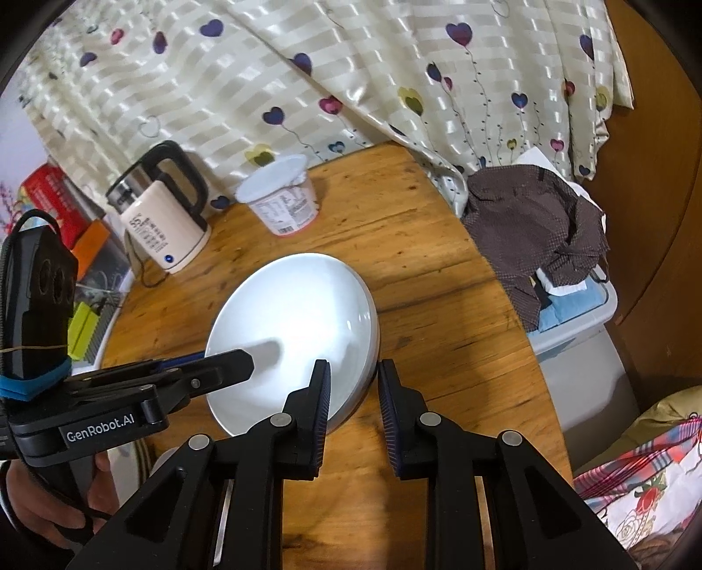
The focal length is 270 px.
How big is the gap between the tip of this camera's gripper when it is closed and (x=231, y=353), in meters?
0.069

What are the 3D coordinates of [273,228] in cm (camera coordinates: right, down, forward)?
(-11.7, -10.5, 38.8)

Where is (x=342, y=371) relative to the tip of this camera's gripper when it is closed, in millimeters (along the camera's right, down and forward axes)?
(-6, 5, 19)

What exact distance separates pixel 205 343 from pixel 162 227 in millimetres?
274

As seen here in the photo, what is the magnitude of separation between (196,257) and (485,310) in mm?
519

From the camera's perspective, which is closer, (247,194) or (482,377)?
(482,377)

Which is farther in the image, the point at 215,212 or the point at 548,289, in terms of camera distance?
the point at 215,212

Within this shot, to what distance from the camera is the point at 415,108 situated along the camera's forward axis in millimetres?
474

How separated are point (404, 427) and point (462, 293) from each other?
0.192 metres

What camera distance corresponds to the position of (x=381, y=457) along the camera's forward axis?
0.591 ft

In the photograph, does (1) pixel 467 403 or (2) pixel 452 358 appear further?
(2) pixel 452 358

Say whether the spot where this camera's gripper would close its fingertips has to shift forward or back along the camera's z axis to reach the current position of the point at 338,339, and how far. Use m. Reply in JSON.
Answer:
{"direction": "forward", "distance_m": 0.034}

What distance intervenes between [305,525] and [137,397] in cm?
17.7

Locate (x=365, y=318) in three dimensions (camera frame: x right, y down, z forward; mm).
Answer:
(7, 10, 131)

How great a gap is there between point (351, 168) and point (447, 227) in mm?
262

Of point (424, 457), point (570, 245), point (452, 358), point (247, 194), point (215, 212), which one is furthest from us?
point (215, 212)

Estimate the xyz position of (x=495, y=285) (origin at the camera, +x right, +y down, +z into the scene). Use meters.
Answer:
(0.138, -0.012, 0.231)

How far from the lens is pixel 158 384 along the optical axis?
0.313ft

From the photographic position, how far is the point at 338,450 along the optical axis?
0.194 metres

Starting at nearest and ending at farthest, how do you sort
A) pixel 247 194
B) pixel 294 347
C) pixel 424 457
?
pixel 424 457 < pixel 294 347 < pixel 247 194

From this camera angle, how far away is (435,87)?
1.293ft

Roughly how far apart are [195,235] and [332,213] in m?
0.305

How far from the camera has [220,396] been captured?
141 millimetres

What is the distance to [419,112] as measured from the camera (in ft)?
1.564

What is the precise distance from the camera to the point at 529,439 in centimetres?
14.6

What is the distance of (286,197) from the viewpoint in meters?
0.341

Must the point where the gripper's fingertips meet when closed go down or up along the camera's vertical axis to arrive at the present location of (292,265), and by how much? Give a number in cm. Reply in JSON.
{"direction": "up", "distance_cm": 5.7}
